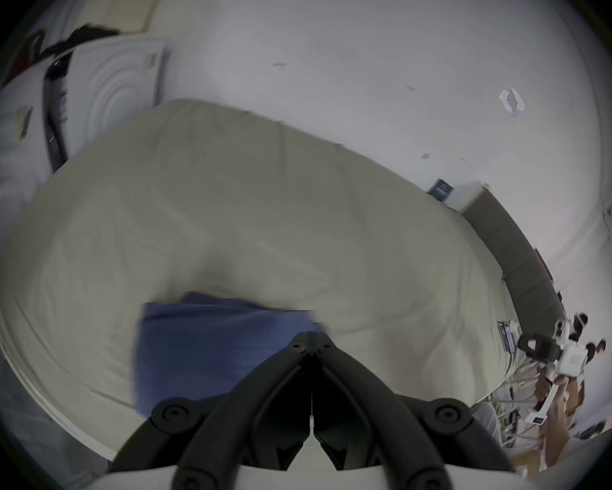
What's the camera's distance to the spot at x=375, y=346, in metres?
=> 0.321
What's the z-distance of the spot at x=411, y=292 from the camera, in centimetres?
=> 45.3
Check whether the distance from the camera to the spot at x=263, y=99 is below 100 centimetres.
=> Yes.
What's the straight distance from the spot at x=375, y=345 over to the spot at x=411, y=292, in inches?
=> 8.0
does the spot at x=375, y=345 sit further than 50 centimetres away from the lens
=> No.
